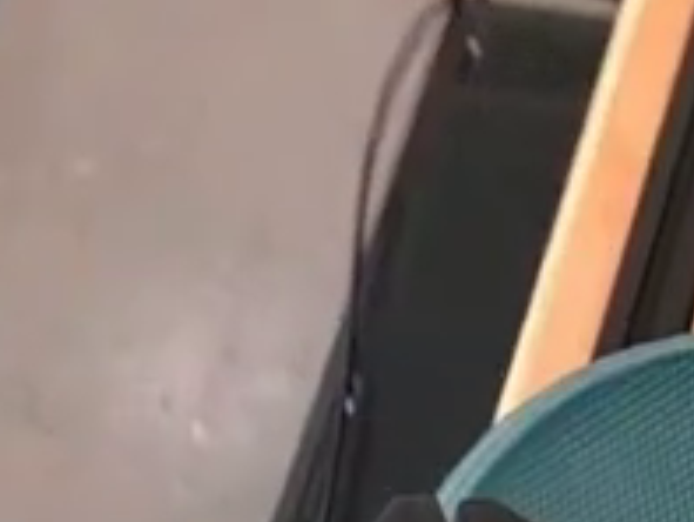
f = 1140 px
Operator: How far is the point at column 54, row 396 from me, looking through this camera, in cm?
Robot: ~137.4 cm
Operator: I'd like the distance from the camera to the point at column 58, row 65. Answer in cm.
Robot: ~151.9 cm
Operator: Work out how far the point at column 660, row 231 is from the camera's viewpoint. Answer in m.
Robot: ~0.276 m
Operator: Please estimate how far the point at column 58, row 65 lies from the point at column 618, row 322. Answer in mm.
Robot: ~1345 mm
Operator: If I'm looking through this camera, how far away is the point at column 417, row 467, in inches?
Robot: ~29.2 in
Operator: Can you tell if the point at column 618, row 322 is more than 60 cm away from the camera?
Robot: nope
